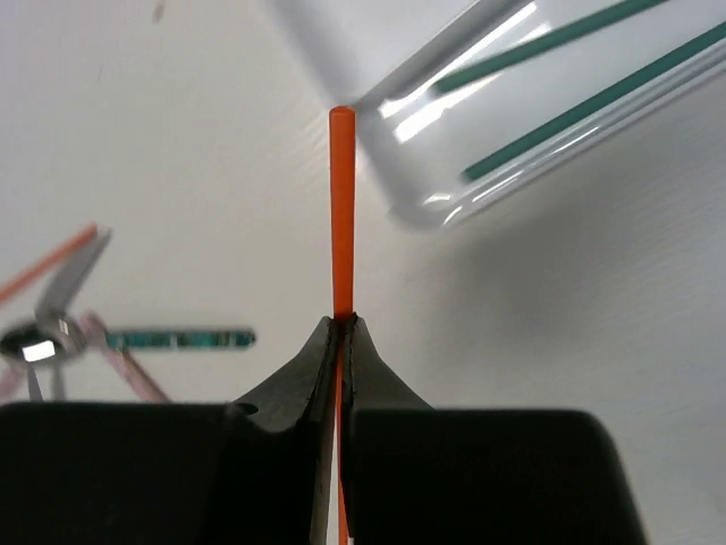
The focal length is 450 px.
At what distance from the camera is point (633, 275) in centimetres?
21.1

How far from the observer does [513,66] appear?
195 mm

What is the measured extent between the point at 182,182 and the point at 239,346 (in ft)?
0.361

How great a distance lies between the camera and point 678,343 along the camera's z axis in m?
0.215

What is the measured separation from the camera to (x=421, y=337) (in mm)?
256

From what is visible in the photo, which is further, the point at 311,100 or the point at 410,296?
the point at 410,296

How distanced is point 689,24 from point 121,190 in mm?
306

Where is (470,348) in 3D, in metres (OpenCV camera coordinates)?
(0.060, 0.038, 0.249)

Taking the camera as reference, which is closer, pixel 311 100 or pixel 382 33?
pixel 382 33

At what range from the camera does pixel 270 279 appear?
272 mm

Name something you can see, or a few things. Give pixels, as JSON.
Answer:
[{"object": "thin orange stick", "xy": [342, 206]}]

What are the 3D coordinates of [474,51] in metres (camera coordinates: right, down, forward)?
(0.050, -0.102, 0.198)

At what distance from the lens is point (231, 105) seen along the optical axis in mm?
241

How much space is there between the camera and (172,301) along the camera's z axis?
0.989 feet

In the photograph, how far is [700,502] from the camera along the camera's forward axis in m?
0.240

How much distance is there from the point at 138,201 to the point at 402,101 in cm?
17.9

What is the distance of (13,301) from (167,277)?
0.527ft

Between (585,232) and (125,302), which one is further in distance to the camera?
(125,302)
